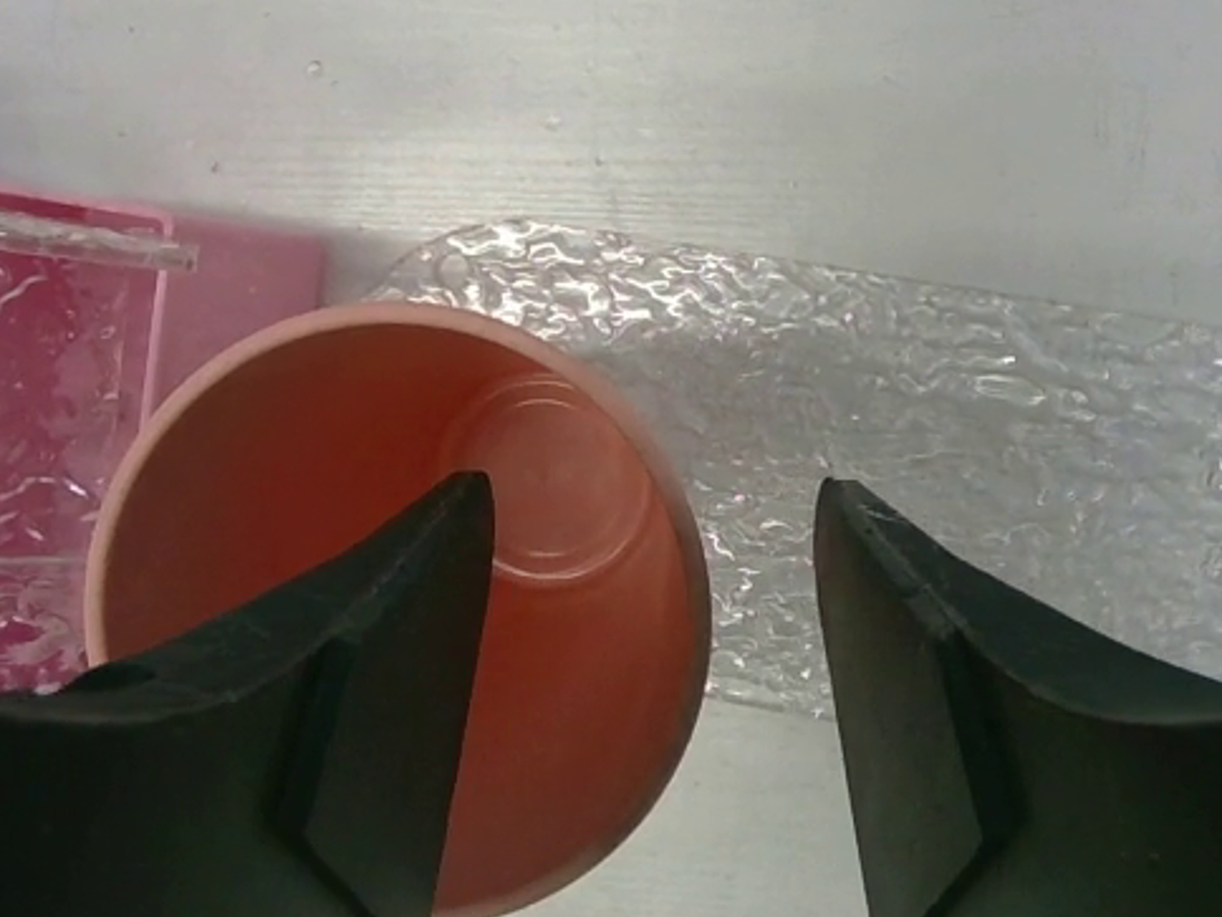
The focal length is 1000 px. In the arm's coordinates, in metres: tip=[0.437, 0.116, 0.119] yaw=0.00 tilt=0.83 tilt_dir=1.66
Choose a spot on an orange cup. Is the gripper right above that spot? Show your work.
Orange cup: pixel (324, 423)
Where the gripper would land: (697, 428)
Offset right in the picture ≈ -0.058 m
Offset up in the picture ≈ 0.010 m
Picture right, in the arm's axes = (cos(yaw), sin(yaw)) = (cos(0.00), sin(0.00)) = (1.000, 0.000)
Picture up, in the arm's axes = (-sin(yaw), cos(yaw)) = (0.000, 1.000)
Move = offset right × picture right + offset up × picture up = -0.058 × (1.000, 0.000) + 0.010 × (0.000, 1.000) = (-0.058, 0.010) m
Target = tip + move = (0.437, 0.116) + (-0.058, 0.010) = (0.379, 0.126) m
Length of the move = √((-0.058)² + 0.010²) = 0.059 m
Lined up (within 0.02 m)? 0.059 ≥ 0.02, so no
